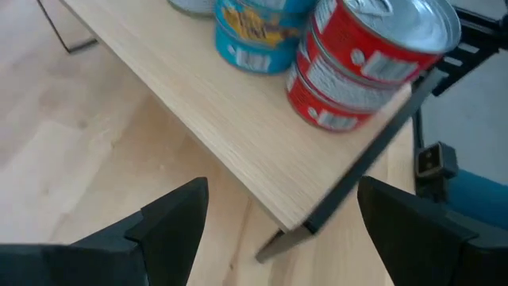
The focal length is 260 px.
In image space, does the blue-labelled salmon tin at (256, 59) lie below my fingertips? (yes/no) No.
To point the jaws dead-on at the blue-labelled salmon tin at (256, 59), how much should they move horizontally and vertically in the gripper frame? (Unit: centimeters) Move 1.0 cm left and 5.0 cm up.
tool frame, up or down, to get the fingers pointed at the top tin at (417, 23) Move up.
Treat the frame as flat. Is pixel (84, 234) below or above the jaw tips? Pixel (84, 234) appears below the jaw tips in the frame.
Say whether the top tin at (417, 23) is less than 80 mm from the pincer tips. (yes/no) no
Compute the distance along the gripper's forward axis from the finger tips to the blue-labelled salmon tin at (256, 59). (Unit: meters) Around 0.134 m forward.
